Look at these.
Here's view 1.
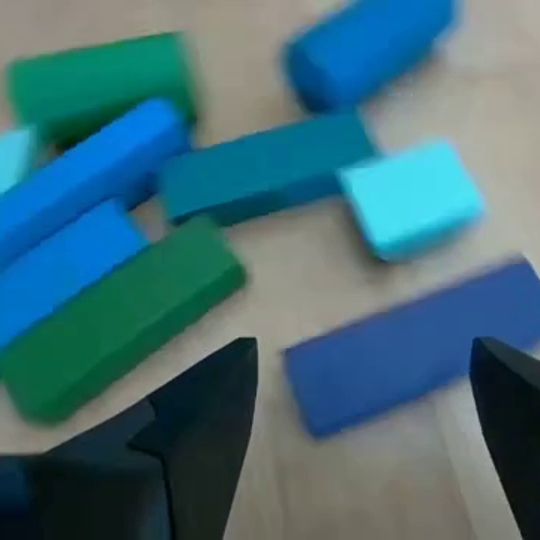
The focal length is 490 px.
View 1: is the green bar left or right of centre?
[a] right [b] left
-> [b]
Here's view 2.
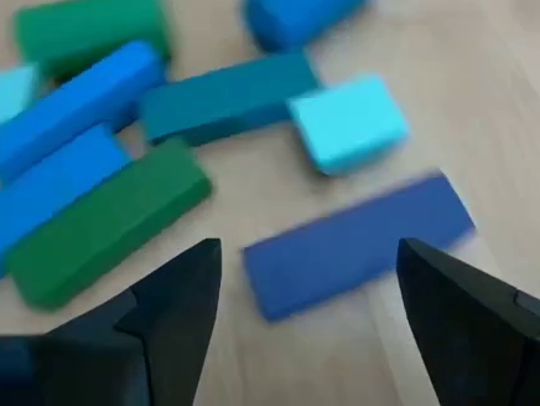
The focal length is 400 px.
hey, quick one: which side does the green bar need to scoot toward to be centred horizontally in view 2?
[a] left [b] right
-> [b]
